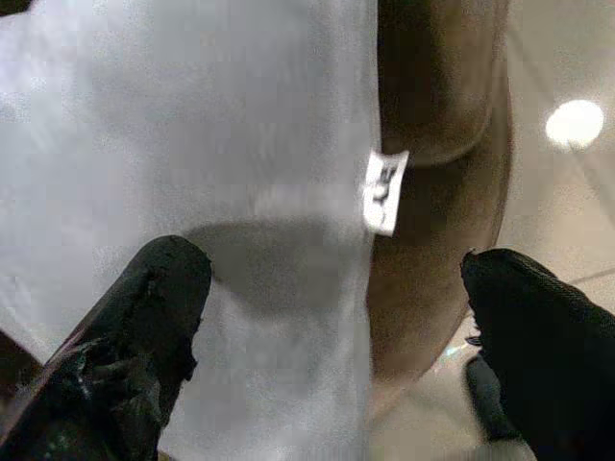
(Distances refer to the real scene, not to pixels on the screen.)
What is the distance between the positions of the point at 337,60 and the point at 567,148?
61.7 cm

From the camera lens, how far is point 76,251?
3.98 inches

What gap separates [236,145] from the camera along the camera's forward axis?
10.6 centimetres

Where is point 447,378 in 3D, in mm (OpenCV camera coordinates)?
(224, 244, 620)

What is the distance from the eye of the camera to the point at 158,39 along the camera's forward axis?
9.1 cm

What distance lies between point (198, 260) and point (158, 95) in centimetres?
4.2

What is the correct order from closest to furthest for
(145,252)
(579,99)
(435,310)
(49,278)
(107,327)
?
(107,327) → (145,252) → (49,278) → (435,310) → (579,99)

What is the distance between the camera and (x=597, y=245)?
22.01 inches

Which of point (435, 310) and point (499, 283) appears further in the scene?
point (435, 310)

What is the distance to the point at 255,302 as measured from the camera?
115mm

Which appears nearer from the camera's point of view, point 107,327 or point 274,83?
point 107,327

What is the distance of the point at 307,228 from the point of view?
0.368 feet

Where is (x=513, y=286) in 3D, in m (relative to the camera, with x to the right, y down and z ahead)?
(0.044, 0.013, 0.083)

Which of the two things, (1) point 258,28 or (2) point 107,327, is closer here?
(2) point 107,327

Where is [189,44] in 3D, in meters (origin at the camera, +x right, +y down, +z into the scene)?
(-0.028, -0.044, 0.095)

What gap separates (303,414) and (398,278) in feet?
0.589

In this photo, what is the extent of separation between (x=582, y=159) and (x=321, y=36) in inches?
24.62

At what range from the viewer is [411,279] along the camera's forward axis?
0.965ft

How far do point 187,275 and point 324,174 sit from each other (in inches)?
1.90

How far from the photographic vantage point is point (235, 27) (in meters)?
0.094

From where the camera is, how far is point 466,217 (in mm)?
300

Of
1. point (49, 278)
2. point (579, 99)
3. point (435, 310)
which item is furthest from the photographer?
point (579, 99)

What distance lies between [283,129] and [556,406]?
0.084 metres
